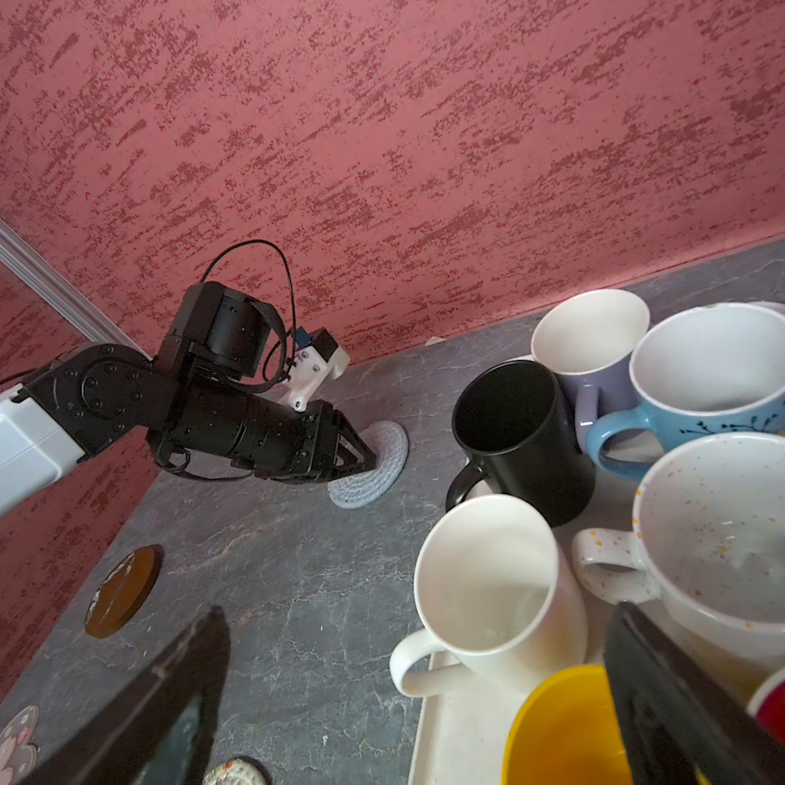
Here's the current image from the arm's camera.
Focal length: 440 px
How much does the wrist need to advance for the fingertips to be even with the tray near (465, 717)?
About 0.100 metres
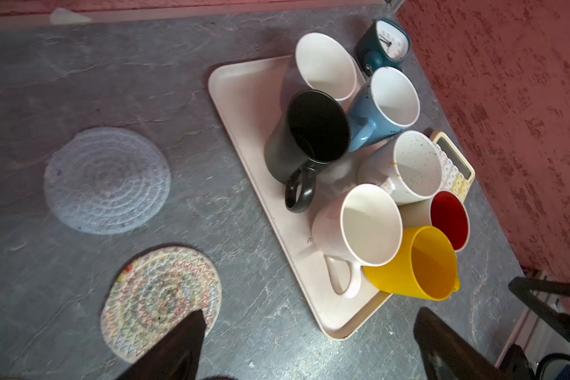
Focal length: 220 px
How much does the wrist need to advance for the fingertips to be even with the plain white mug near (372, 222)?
About 0.165 metres
